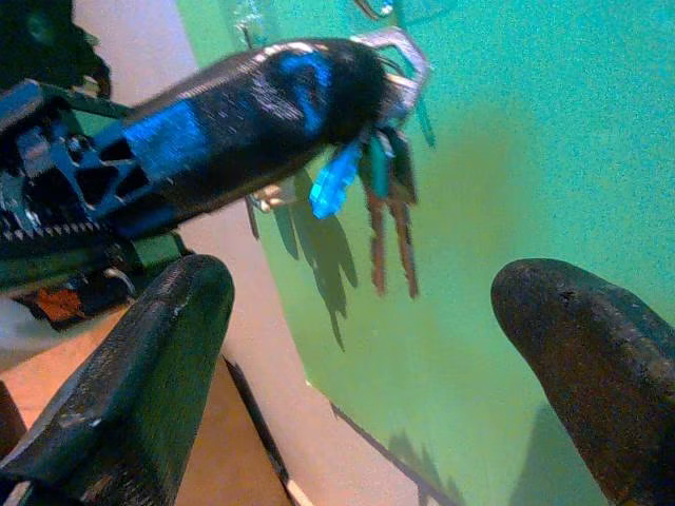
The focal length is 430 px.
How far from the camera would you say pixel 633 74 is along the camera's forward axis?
10.1cm

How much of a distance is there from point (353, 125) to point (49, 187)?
73 mm

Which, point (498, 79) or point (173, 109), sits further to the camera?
point (498, 79)

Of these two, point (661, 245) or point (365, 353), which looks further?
point (365, 353)

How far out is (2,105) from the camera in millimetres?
96

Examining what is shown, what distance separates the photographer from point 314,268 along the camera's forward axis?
279 mm

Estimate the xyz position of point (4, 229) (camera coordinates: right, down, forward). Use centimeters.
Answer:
(-7.3, -0.4, 9.3)

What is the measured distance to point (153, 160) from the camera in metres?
0.093

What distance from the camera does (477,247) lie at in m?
0.156

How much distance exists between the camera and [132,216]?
0.104m

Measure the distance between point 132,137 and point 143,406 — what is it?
5.8 cm

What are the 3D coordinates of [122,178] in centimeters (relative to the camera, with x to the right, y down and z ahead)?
(-4.9, -1.5, 9.6)

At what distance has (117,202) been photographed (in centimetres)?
9.8

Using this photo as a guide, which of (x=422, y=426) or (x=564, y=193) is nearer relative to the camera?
(x=564, y=193)

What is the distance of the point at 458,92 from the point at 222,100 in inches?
3.19

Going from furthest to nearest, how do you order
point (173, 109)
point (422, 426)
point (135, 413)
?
point (422, 426), point (173, 109), point (135, 413)

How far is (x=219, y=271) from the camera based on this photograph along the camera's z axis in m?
0.091

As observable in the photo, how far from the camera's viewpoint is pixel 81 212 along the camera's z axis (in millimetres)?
102

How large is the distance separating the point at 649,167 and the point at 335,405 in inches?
12.08

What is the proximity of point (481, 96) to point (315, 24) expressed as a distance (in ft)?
0.269

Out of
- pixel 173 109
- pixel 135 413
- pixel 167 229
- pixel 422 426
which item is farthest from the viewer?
pixel 422 426

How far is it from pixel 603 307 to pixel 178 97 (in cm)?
9.1

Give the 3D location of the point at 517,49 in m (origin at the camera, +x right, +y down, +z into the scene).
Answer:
(0.050, -0.055, 0.119)
